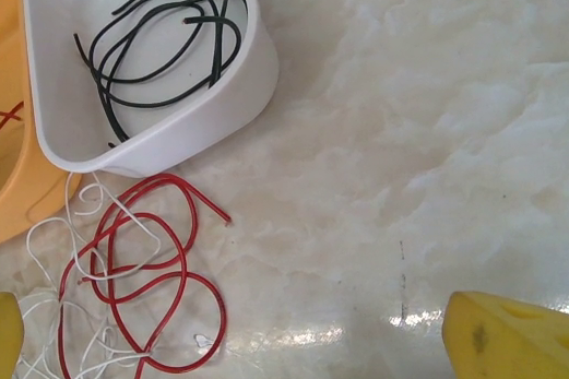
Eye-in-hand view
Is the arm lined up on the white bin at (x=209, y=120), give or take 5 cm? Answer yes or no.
yes

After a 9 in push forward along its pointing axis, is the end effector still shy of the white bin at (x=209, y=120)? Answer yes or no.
no

